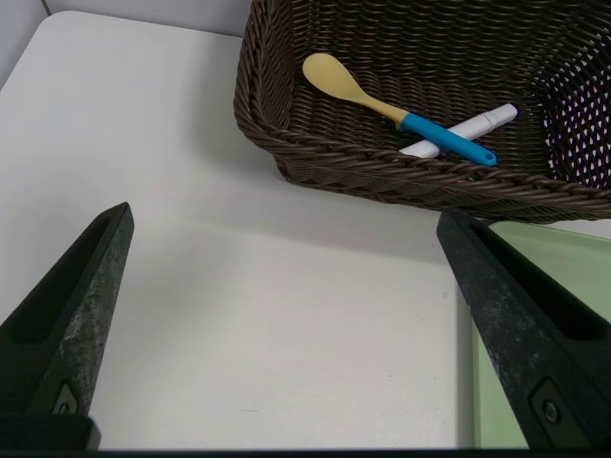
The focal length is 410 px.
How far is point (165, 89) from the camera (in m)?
0.384
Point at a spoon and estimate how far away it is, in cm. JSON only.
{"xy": [328, 75], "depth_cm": 36.1}
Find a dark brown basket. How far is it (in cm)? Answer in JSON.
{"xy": [449, 58], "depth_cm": 36.6}
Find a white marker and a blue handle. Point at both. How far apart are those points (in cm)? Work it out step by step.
White marker: pixel (484, 123), depth ≈ 34.1 cm
Blue handle: pixel (435, 134), depth ≈ 32.4 cm
Offset across the image ≈ 5.0 cm
Depth offset = 34.1 - 32.4 = 1.7 cm
Distance = √(offset across the image² + depth offset²) = √(5.0² + 1.7²) = 5.3 cm
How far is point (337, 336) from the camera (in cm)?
29.3
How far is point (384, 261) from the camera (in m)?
0.318
